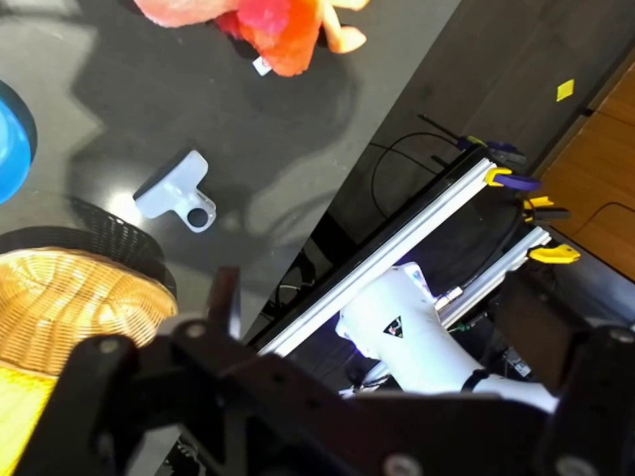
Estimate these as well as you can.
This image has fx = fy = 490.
### How far is the grey-white clip at x=177, y=192 from me, looking through this camera? Answer in mm. Answer in JSON.
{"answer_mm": 499}

### Need the closer of pixel x=581, y=398 and the wicker basket at x=58, y=304 to the camera. Answer in JSON.
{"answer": "pixel x=581, y=398"}

### what is distance of pixel x=614, y=398 to the camera
Answer in mm. Answer in JSON.
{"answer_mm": 91}

### Which one is more in the foreground, pixel x=569, y=406 or pixel x=327, y=90? Answer in JSON.
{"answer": "pixel x=569, y=406"}

### The wicker basket at x=58, y=304 and the grey-white clip at x=177, y=192: distance? Answer in mm. Answer in JSON.
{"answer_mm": 191}

### How much distance separates the camera from pixel x=54, y=124? Answer in mm. Answer in JSON.
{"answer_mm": 428}

### Pixel x=327, y=90 is how far from pixel x=581, y=398? Answer in mm. Answer in JSON.
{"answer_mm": 481}

### Find the distance between pixel x=415, y=174 and the camera. Answer in mm. Answer in JSON.
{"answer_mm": 1956}

